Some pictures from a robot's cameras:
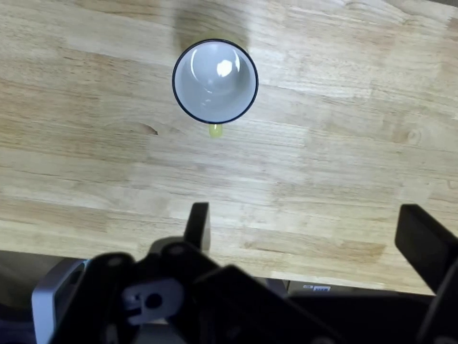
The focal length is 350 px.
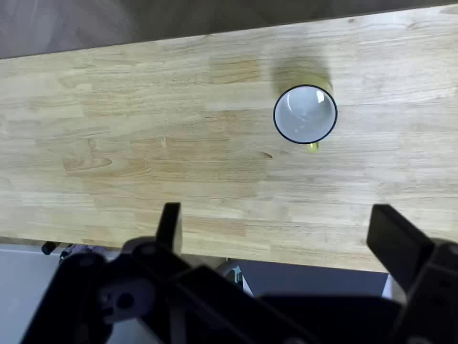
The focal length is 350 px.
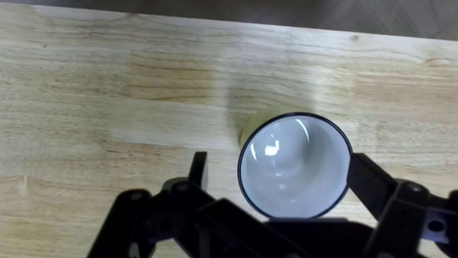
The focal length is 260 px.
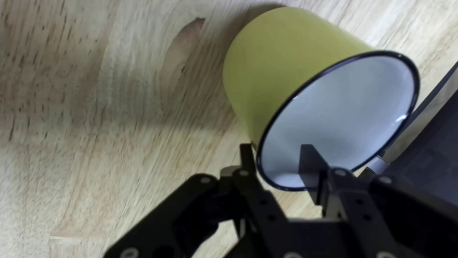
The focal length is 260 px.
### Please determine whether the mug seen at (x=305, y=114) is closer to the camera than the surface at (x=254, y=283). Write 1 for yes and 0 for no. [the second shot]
1

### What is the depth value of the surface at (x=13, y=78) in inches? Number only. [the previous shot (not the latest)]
11.3

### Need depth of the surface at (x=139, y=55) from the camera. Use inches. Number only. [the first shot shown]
18.1

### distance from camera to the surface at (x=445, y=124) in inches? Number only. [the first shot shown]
20.5

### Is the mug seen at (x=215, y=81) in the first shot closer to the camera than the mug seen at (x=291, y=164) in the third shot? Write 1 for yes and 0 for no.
0

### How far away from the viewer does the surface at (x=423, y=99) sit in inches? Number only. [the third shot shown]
11.4

